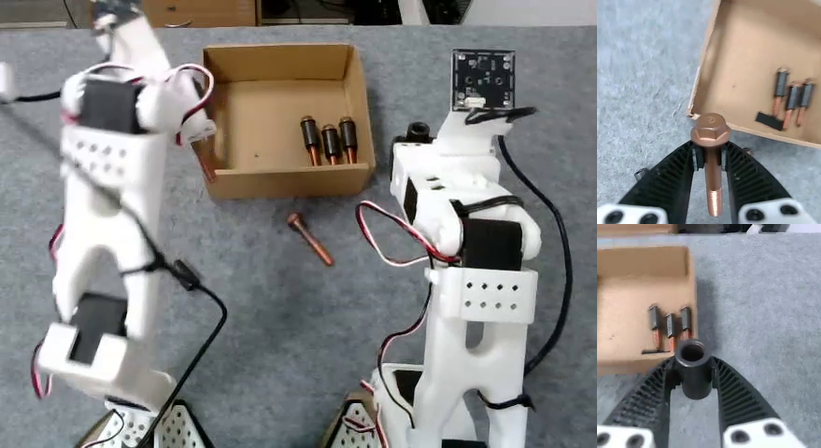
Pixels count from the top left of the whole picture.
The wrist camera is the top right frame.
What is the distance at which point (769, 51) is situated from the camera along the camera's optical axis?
343 millimetres

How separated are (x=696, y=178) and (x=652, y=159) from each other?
0.070 metres

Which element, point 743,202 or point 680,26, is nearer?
point 743,202

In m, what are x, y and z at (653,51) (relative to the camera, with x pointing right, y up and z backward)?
(-0.080, 0.088, -0.308)

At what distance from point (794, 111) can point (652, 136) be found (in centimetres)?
22.3

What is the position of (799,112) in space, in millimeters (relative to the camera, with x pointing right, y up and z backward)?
(141, -2, -326)

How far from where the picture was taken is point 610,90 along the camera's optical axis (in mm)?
295

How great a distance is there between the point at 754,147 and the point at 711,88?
11.6 cm

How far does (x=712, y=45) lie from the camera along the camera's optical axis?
323 mm

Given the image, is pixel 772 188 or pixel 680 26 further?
pixel 680 26

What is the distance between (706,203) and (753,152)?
0.339 ft

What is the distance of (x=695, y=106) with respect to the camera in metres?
0.312

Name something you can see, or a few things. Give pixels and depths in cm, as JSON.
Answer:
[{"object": "copper bolt", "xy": [708, 135], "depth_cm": 11.9}]

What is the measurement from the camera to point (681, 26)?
31.6 cm

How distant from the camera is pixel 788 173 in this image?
1.122 ft

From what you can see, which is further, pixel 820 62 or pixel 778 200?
pixel 820 62

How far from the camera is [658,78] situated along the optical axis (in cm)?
30.7

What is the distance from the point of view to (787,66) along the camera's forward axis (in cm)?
34.6
